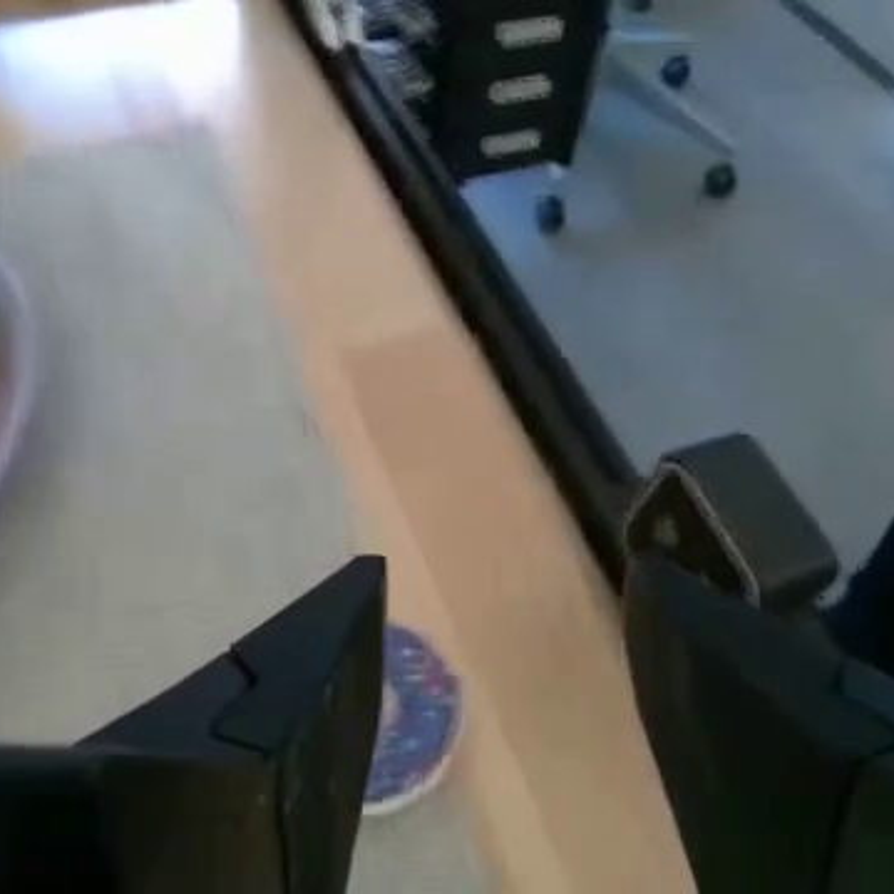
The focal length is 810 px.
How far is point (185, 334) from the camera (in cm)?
31.8
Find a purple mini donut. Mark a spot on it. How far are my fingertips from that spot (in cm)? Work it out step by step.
Where the fingertips would meet: at (503, 595), depth ≈ 11.0 cm
Purple mini donut: at (418, 728), depth ≈ 21.6 cm
Ahead = object depth - fingertip depth = 21.6 - 11.0 = 10.6 cm
Right of the fingertips ≈ -1.3 cm
Down from the fingertips ≈ 5.4 cm
Straight-line distance = sqrt(ahead^2 + right^2 + down^2) = sqrt(10.6^2 + (-1.3)^2 + 5.4^2) = 12.0 cm
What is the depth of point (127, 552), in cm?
25.8
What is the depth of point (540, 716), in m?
0.236
